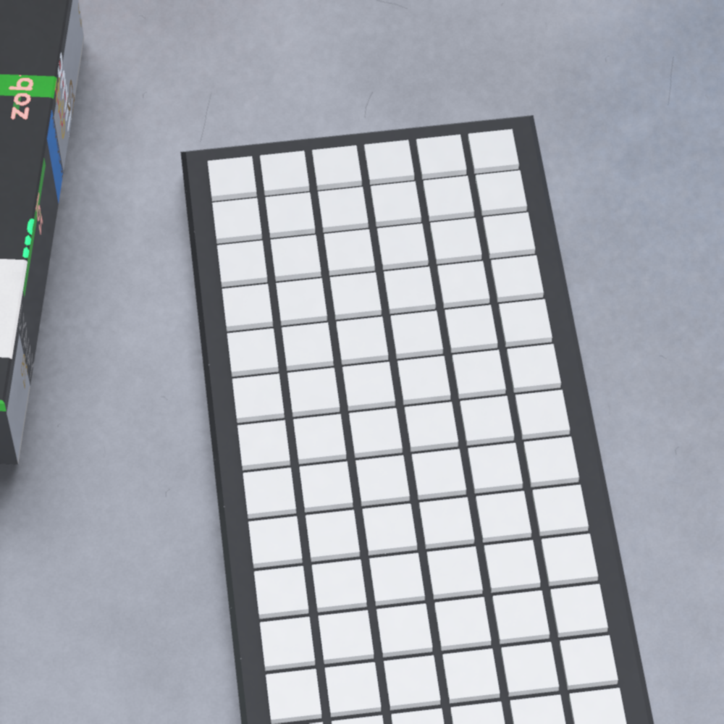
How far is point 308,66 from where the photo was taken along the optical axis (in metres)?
1.04

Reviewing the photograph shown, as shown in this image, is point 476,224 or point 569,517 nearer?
point 569,517

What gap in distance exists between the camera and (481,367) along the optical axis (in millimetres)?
948

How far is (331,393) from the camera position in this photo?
0.94 metres

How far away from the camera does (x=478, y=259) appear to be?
977 mm

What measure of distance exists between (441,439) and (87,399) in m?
0.13

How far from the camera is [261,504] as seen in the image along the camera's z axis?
91.9 cm

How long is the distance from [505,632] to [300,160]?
0.671 ft

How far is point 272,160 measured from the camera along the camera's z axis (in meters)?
1.00

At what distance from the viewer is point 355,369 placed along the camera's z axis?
3.110 feet

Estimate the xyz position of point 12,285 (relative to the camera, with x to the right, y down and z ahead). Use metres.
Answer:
(-0.119, -0.026, 0.941)

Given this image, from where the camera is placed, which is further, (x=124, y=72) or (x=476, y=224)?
(x=124, y=72)

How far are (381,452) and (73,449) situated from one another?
108 millimetres

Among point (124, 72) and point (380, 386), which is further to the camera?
point (124, 72)

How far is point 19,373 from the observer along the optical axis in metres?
0.94

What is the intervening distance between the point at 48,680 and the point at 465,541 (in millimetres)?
144

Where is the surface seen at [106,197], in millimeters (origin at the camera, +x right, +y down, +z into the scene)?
(-93, -60, 1012)
